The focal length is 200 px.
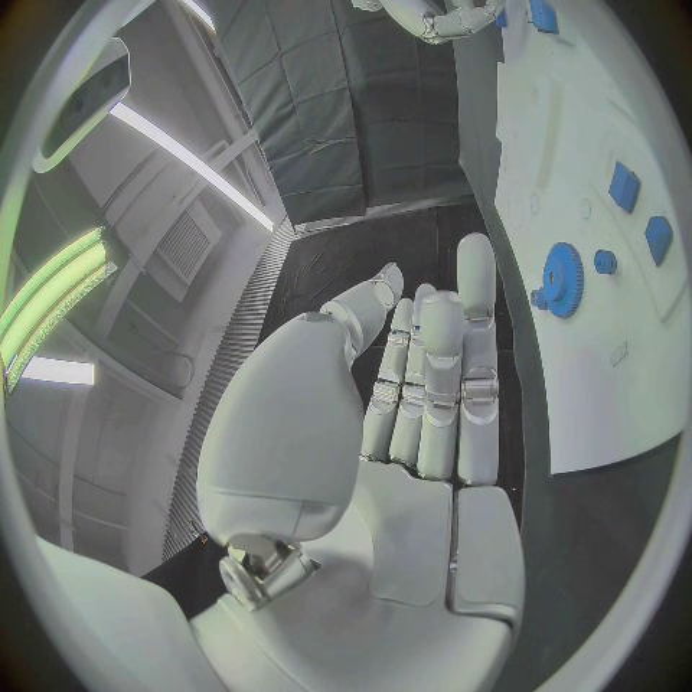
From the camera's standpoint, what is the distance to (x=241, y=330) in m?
1.375

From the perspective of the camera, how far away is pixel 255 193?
8.012 ft

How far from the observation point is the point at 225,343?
1.414 metres

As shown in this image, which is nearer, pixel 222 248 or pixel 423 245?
pixel 423 245

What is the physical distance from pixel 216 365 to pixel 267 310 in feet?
1.937

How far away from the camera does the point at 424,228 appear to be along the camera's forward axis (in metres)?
1.005

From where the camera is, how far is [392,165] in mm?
924

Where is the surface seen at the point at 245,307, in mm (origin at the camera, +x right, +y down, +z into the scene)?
(-852, -265, 1467)

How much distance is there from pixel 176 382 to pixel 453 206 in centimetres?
242.7

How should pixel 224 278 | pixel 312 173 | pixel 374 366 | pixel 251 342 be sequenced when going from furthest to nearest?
pixel 224 278 > pixel 251 342 > pixel 312 173 > pixel 374 366

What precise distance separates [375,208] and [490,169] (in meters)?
1.044

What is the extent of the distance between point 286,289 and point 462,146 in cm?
118.9

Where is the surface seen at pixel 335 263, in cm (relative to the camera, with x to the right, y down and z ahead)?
(-8.9, -42.9, 118.7)

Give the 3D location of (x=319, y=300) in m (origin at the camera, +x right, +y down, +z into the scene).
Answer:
(-0.172, -0.219, 1.104)

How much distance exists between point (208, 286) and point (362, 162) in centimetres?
174.6

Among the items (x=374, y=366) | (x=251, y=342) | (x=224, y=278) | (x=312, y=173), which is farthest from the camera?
(x=224, y=278)

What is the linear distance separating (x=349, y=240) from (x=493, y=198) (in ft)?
3.348

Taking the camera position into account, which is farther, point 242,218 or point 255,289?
point 242,218

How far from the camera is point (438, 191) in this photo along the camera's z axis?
98.3cm

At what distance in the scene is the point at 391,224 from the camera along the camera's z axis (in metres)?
1.127

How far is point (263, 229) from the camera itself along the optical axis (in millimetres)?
1949

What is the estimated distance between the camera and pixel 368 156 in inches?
35.67
